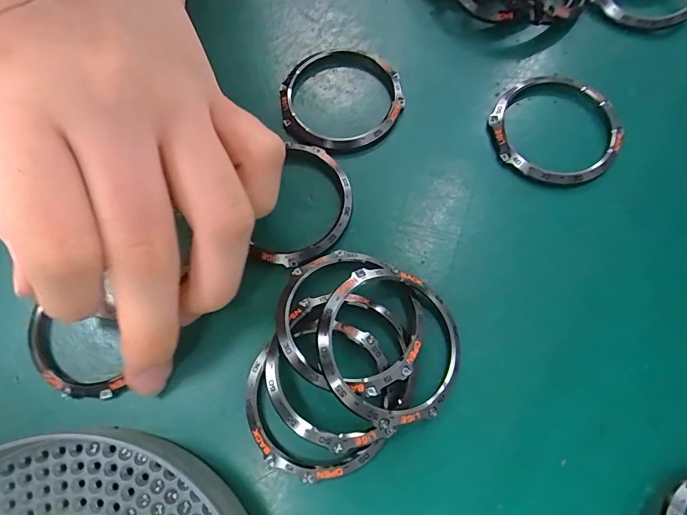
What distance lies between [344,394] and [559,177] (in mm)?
109

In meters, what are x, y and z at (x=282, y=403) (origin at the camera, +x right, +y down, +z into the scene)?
(-0.018, 0.044, 0.126)

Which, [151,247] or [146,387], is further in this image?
[146,387]

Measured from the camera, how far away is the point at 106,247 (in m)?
0.105

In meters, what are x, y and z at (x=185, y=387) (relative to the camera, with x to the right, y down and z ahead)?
(-0.052, 0.042, 0.138)

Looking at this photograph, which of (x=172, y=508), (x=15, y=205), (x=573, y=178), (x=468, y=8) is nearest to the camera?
(x=15, y=205)

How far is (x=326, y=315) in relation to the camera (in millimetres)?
127

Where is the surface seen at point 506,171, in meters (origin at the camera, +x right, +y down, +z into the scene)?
(0.062, -0.033, 0.161)

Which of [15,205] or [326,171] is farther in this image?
[326,171]

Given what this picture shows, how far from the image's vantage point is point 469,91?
6.77 inches

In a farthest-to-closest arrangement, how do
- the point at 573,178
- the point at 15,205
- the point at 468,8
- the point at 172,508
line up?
1. the point at 468,8
2. the point at 573,178
3. the point at 172,508
4. the point at 15,205

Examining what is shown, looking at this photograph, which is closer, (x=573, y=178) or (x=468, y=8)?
(x=573, y=178)

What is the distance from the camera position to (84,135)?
101 millimetres

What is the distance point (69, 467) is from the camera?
0.124m

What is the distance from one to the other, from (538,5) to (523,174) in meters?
0.072

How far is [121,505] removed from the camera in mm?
121

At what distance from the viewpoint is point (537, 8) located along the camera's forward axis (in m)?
0.169

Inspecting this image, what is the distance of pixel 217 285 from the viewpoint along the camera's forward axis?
0.122m

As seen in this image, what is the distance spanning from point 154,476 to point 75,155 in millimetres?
91

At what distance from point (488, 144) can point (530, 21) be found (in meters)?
0.056

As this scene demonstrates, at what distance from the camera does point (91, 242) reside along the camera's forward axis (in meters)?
0.104

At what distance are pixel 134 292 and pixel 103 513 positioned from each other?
2.61 inches

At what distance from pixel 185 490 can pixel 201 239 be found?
0.072 m
